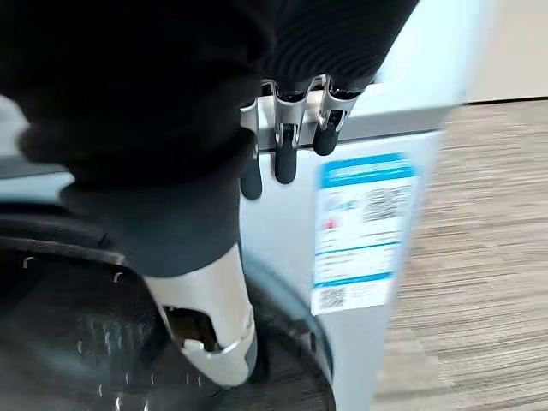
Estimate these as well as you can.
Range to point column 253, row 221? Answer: Somewhere near 20.1 centimeters.
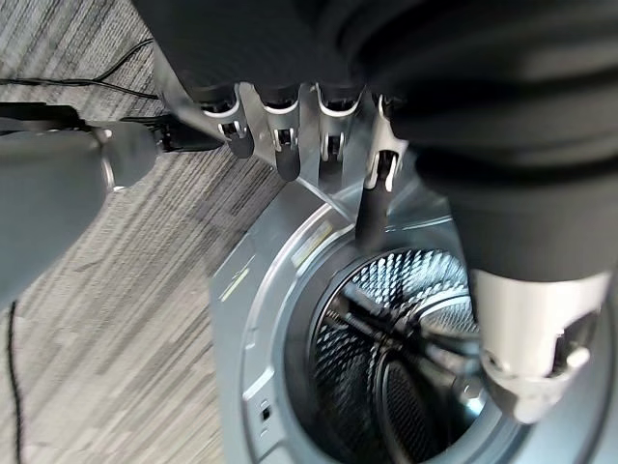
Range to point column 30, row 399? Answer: Somewhere near 85.4 centimeters.
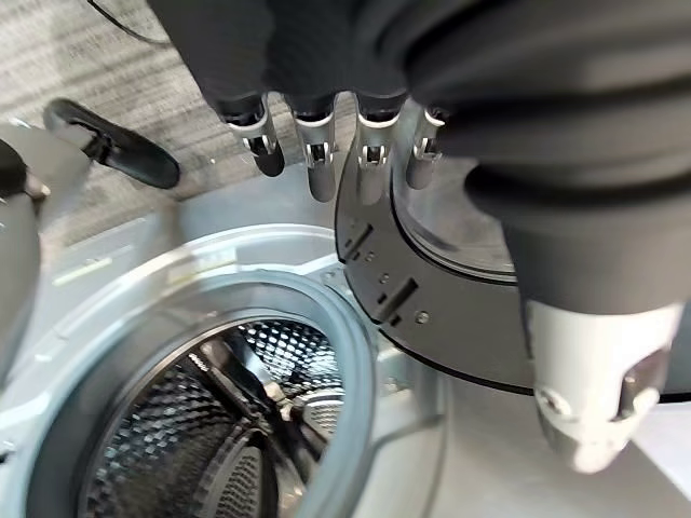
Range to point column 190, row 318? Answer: Somewhere near 43.0 centimeters.
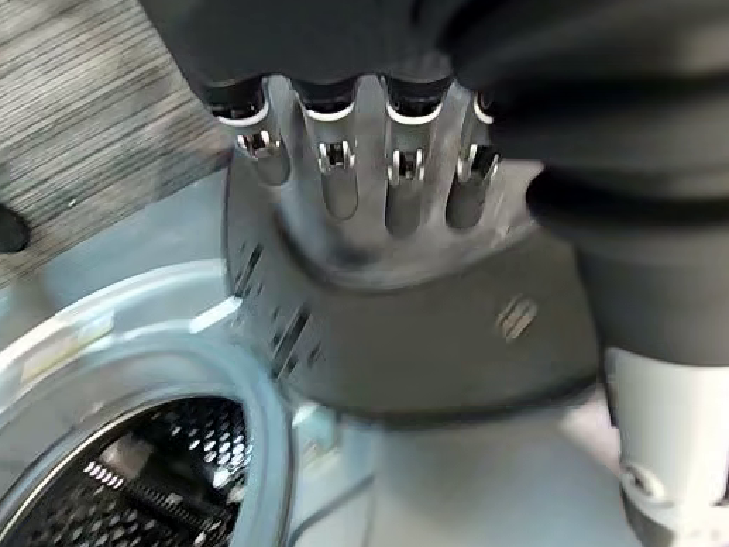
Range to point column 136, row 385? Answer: Somewhere near 41.1 centimeters.
